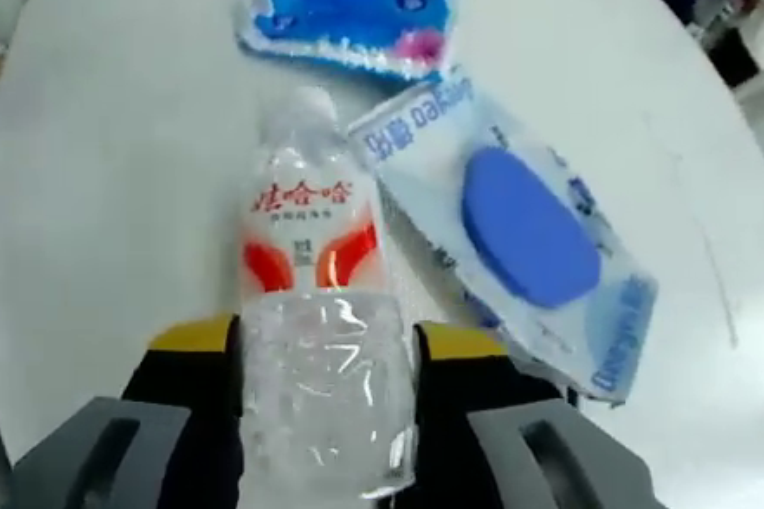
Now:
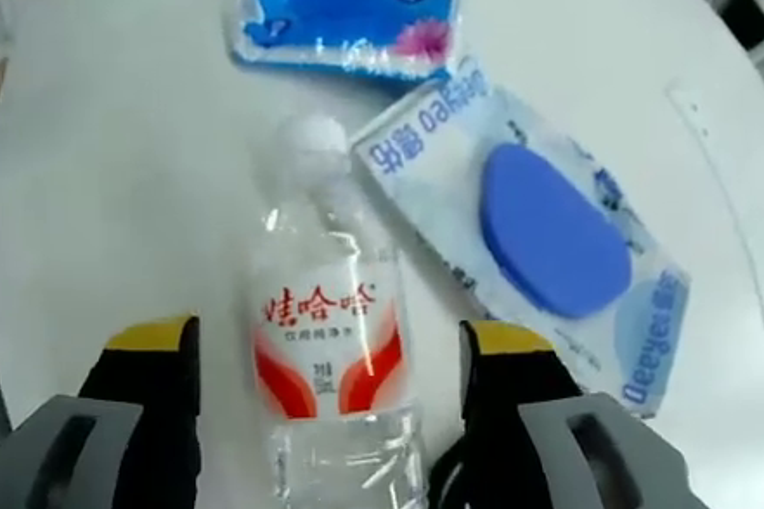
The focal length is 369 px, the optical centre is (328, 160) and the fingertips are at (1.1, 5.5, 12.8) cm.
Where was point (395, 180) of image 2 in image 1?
[386, 166]
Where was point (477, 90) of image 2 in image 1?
[465, 95]
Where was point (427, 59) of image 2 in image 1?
[422, 63]
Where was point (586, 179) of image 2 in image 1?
[562, 184]
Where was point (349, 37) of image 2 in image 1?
[350, 36]
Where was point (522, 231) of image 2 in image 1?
[500, 224]
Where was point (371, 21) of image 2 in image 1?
[373, 24]
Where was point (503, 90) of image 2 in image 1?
[489, 98]
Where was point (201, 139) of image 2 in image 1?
[205, 116]
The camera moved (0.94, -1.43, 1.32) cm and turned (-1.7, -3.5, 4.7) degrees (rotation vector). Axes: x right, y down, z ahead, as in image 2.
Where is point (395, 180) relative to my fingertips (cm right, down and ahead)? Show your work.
In image 1: (386, 166)
Lens distortion: small
Without the rotation = (386, 166) rotated by (1.7, 3.5, -4.7) degrees = (409, 149)
Parallax in y = 149 - 180 = -31 px
Pixels from centre = 149 - 160 = -11 px
Depth = (focal length * move down - pixels from centre * move ahead) / parallax = (369 * (-1.43) - (-11) * 1.32) / (-31) = (-527.67 - (-14.52)) / (-31) = -513.15 / (-31) = 16.6 cm
Right of the camera = (x - centre x) * depth / focal length = (395 - 328) * 16.6 / 369 = 3.0 cm
Down from the camera = (y - centre y) * depth / focal length = (180 - 160) * 16.6 / 369 = 0.9 cm
From the fingertips = (right, down, depth) - fingertips = (3.0, 0.9, 16.6) - (1.1, 5.5, 12.8) = (1.9, -4.6, 3.8) cm
Between the fingers? no
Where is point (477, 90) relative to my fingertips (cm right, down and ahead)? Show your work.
In image 1: (465, 95)
Lens distortion: small
Without the rotation = (465, 95) rotated by (1.7, 3.5, -4.7) degrees = (486, 70)
Parallax in y = 70 - 90 = -20 px
Pixels from centre = 70 - 160 = -90 px
Depth = (focal length * move down - pixels from centre * move ahead) / parallax = (369 * (-1.43) - (-90) * 1.32) / (-20) = (-527.67 - (-118.8)) / (-20) = -408.87 / (-20) = 20.4 cm
Right of the camera ~ 8.9 cm
Down from the camera ~ -4.2 cm
From the fingertips = (right, down, depth) - fingertips = (8.9, -4.2, 20.4) - (1.1, 5.5, 12.8) = (7.8, -9.7, 7.6) cm
Between the fingers? no
